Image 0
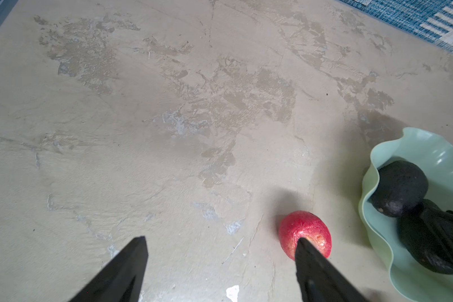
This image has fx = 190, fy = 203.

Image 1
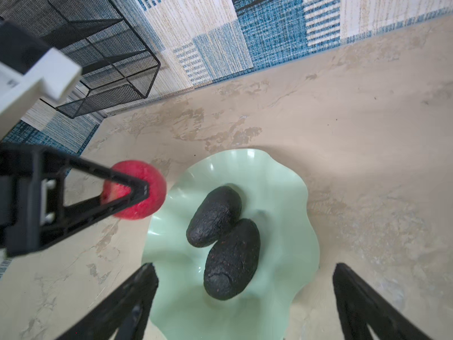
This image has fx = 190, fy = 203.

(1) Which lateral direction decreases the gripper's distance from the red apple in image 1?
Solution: left
